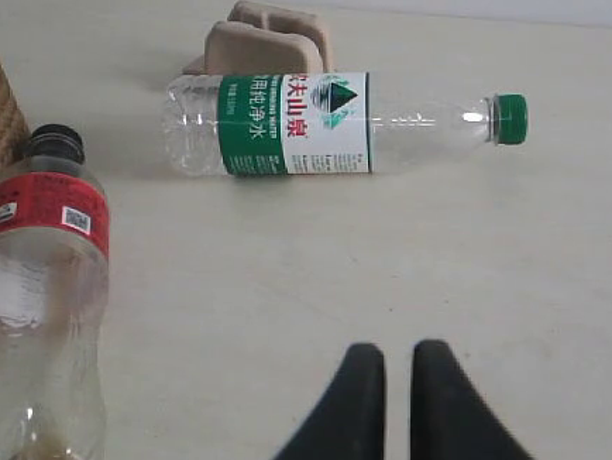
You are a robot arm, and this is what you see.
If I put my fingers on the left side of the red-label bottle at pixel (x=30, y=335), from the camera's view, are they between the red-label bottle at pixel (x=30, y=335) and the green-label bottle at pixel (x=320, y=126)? no
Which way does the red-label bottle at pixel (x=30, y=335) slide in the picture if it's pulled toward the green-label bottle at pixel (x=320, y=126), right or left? right
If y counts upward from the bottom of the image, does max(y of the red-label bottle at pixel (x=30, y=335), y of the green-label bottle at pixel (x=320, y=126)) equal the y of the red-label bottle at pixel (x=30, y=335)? no
